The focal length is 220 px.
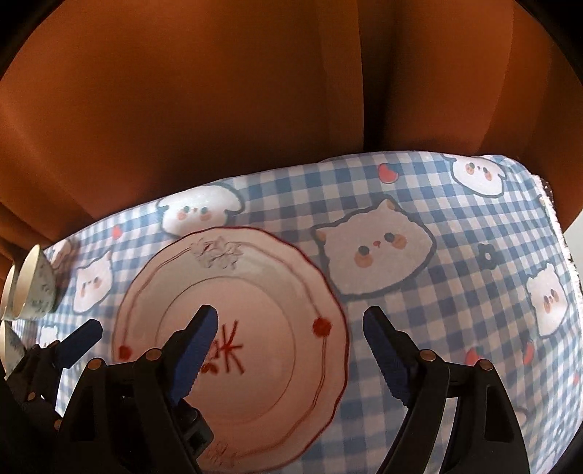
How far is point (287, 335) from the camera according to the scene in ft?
0.468

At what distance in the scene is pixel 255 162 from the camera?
22.6 centimetres

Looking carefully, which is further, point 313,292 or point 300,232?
point 300,232

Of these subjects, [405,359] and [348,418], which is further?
[348,418]

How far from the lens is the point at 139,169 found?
209mm

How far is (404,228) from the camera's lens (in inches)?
7.18

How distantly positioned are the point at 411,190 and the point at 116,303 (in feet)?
1.093

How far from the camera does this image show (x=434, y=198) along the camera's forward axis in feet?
0.629

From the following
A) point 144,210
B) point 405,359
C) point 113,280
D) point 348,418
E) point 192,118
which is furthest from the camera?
point 144,210

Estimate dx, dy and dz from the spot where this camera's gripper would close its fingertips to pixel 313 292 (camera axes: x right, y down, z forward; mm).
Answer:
(13, -10, 5)

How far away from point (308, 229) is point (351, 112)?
120 mm

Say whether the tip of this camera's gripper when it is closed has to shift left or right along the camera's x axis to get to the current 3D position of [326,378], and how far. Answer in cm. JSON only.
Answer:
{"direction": "right", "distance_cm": 1.9}

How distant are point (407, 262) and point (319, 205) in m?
0.096

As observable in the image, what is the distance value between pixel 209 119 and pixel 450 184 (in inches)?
10.05

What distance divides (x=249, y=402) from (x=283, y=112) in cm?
23.3

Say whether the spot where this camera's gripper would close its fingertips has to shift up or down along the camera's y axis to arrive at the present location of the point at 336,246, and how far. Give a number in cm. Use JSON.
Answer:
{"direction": "up", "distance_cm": 3.9}

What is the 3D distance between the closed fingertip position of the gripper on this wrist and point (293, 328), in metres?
0.019

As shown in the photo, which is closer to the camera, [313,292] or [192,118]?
[313,292]

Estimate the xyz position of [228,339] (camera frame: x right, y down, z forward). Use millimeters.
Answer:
(-44, 65, 150)

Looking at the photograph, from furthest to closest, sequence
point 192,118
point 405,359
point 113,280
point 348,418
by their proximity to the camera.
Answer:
point 113,280, point 192,118, point 348,418, point 405,359

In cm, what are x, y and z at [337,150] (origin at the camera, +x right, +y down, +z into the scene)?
(5.0, -10.5, 21.6)

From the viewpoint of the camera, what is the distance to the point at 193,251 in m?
0.165

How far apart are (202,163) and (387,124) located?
0.675ft

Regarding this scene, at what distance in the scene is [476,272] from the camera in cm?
14.9

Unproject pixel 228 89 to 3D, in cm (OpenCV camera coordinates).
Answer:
(-5.1, -13.5, 14.9)

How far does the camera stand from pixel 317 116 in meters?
0.180

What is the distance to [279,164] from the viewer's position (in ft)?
0.761
